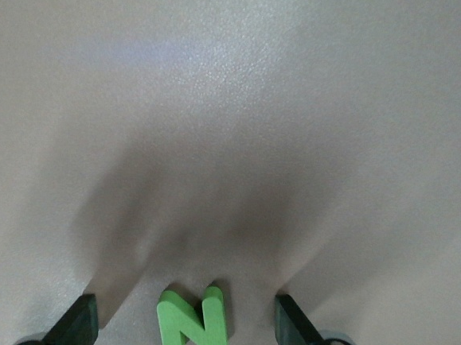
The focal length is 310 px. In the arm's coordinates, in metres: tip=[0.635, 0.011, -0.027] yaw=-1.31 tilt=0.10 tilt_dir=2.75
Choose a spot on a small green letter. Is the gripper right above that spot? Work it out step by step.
Small green letter: at (180, 323)
Spot straight below the gripper: (187, 299)
Gap right in the image ~ 0.001 m
Gap up in the image ~ 0.006 m (measured parallel to the ground, though from here the point appears below the landing spot)
Image right, in the arm's axes = (cos(yaw), sin(yaw)) = (cos(-1.31), sin(-1.31)) = (0.258, -0.966)
Image up, in the arm's axes = (-sin(yaw), cos(yaw)) = (0.966, 0.258)
Move = gap right * image right + gap up * image up = 0.001 * (0.258, -0.966) + 0.006 * (0.966, 0.258) = (0.006, 0.001) m
Target = tip + move = (0.635, 0.011) + (0.006, 0.001) = (0.641, 0.012) m
Length of the move = sqrt(0.006**2 + 0.001**2) = 0.006 m
Lined up (within 0.02 m)? 0.006 < 0.02, so yes
